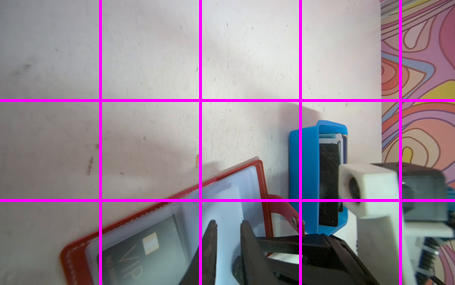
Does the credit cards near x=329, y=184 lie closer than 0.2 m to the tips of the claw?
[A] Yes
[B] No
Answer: A
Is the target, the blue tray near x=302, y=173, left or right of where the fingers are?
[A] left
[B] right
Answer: B
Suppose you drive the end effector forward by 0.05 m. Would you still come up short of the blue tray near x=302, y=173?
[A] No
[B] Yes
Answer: B
